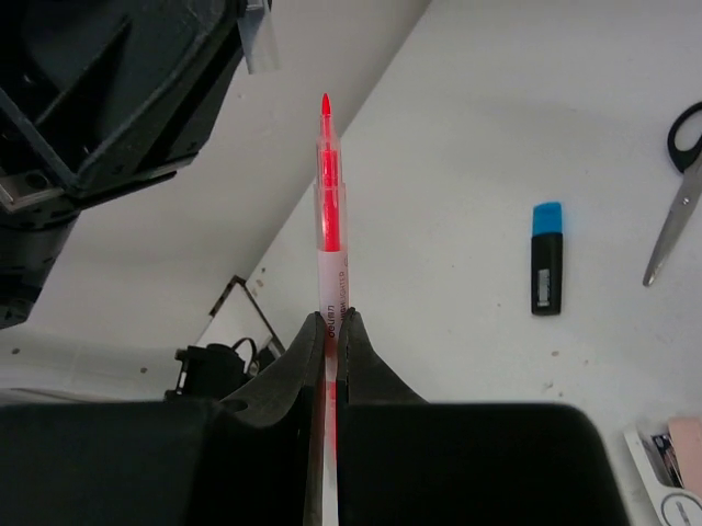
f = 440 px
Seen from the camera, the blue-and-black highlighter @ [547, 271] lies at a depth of 14.5 inches.
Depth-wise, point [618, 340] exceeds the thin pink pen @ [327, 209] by 7.6 inches.
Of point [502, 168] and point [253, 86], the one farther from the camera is point [253, 86].
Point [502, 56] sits 21.5 inches from the camera.
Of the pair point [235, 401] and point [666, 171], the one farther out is point [666, 171].
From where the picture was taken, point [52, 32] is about 5.5 inches away.
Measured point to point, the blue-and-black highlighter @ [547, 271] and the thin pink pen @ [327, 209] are 11.7 inches apart.
